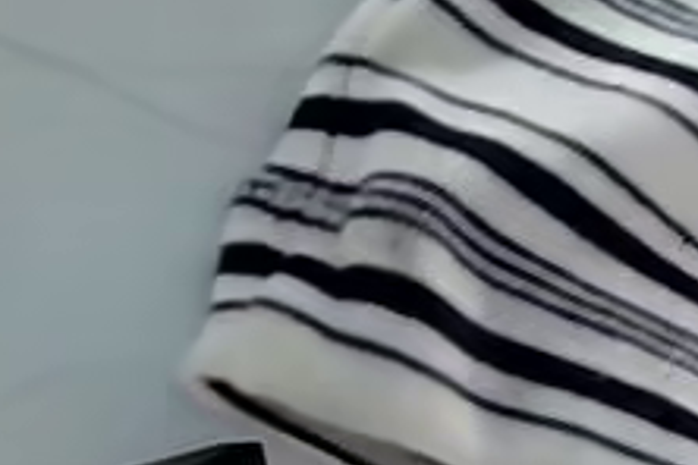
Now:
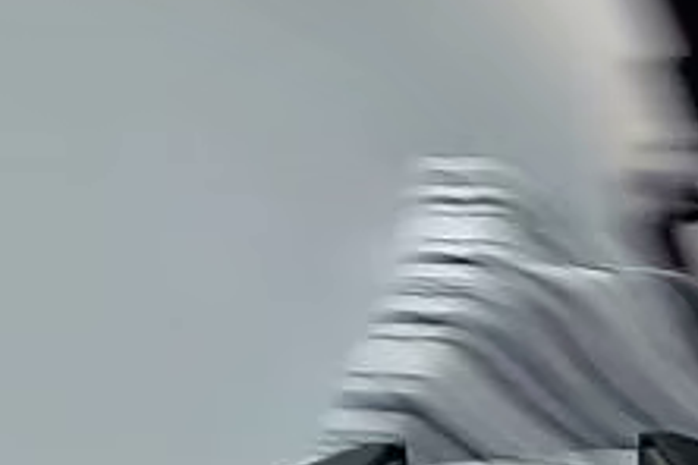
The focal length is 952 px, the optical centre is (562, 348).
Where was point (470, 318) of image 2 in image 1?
moved
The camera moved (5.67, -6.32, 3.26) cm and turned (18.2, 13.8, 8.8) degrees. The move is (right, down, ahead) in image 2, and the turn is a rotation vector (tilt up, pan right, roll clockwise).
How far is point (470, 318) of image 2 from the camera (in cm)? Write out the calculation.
In image 1: it moved, so can't triangulate
Depth by eye ≈ 19.9 cm
